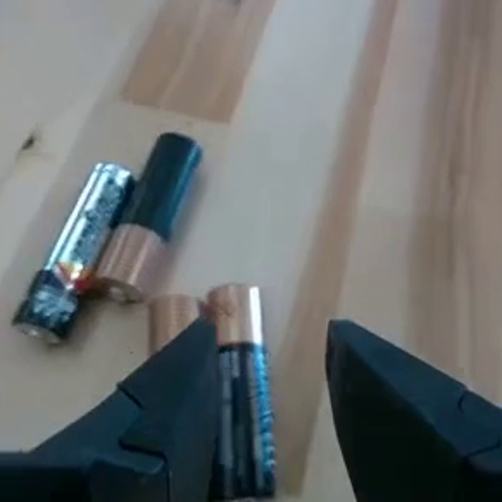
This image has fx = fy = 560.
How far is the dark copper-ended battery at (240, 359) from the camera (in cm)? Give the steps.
Actual size ≈ 4.8 cm
Edges: (236, 284), (248, 498)
Size in pixels = √((248 − 236)² + (498 − 284)²) = 214 px
Distance from the camera = focal length × actual size ÷ size in pixels = 560 × 4.8 ÷ 214 = 12.6 cm
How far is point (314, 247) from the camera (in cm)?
15.4
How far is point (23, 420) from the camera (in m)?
0.129
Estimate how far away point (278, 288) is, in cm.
14.8
